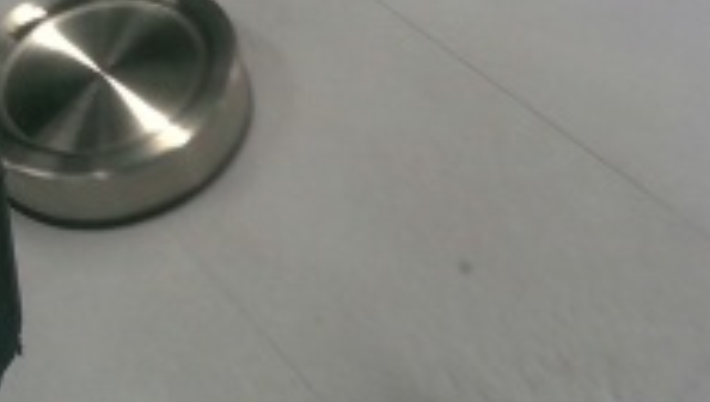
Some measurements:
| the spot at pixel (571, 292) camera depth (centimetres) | 18 |
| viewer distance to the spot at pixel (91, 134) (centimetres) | 18 |
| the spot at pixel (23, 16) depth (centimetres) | 20 |
